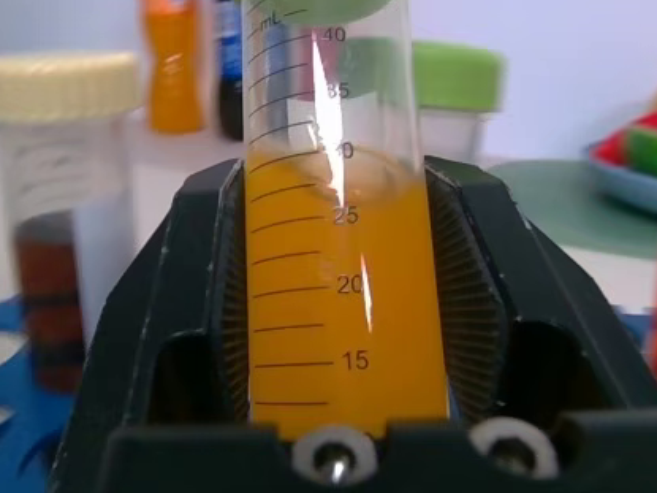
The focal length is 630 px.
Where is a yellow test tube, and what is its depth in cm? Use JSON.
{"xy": [323, 257], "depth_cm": 8.5}
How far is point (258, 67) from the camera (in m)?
0.099
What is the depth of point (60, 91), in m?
0.113
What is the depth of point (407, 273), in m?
0.087
